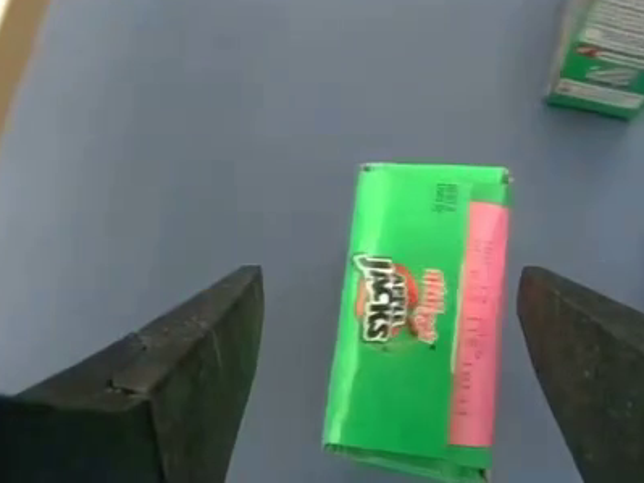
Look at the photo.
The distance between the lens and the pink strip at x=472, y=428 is 11.5 centimeters.
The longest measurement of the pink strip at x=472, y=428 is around 5.4 centimeters.
